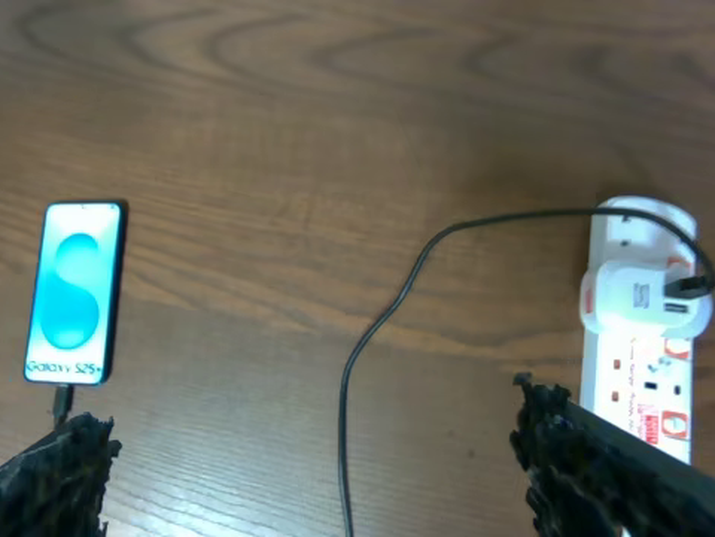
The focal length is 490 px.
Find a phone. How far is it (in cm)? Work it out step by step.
Position in the image: (70, 337)
Endpoints: (66, 381), (85, 202)
Apparent size = √((85 - 66)² + (381 - 202)²) = 180 px
Physical size ≈ 15.5 cm
Depth = focal length · physical size / apparent size = 490 · 15.5 / 180 = 42.2 cm
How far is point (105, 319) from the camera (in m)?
0.404
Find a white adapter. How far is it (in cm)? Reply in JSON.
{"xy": [644, 325], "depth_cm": 30.9}
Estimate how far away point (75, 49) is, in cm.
47.2
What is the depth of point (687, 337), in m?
0.313
